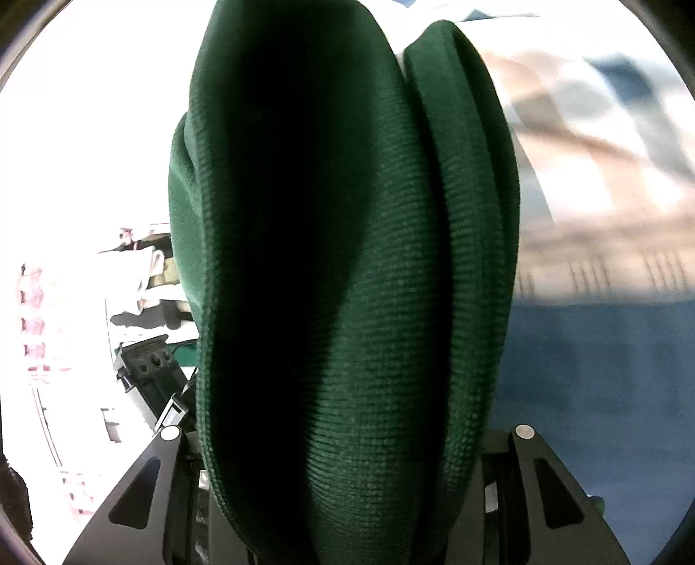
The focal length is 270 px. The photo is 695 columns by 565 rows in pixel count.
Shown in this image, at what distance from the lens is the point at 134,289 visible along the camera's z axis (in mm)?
1362

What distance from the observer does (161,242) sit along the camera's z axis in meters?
1.410

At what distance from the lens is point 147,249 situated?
1.340m

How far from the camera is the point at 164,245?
142.3cm
